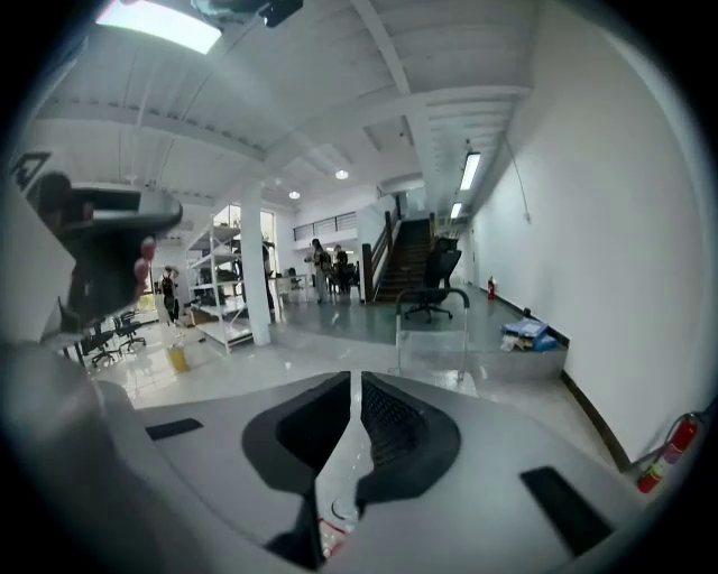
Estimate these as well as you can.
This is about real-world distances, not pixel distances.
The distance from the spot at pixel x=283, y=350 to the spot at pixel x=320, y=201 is 721 cm.
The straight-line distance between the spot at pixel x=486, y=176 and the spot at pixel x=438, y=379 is 383 cm.
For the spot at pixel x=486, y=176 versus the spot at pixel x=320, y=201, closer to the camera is the spot at pixel x=486, y=176.
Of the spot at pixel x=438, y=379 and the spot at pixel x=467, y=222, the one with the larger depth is the spot at pixel x=467, y=222.
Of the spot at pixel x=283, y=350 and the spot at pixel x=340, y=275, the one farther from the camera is the spot at pixel x=340, y=275.
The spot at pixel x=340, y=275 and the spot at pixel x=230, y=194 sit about 366 cm from each other.
